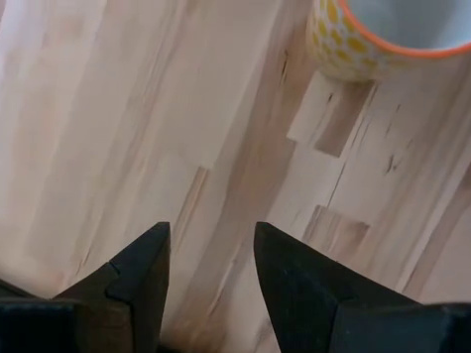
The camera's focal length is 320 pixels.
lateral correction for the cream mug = right
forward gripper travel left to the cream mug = 6.2 cm
